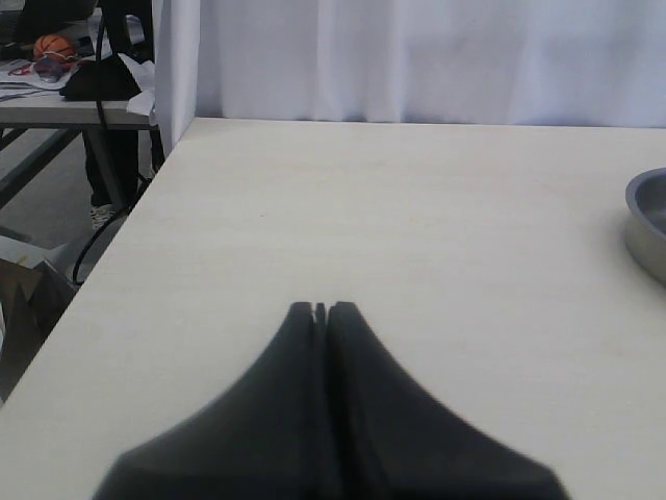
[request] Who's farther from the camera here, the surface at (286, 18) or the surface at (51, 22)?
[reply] surface at (51, 22)
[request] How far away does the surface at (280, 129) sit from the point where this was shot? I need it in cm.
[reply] 67.2
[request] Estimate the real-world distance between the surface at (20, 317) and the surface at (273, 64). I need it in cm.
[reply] 63.6
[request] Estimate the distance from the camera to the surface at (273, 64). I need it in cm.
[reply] 65.6
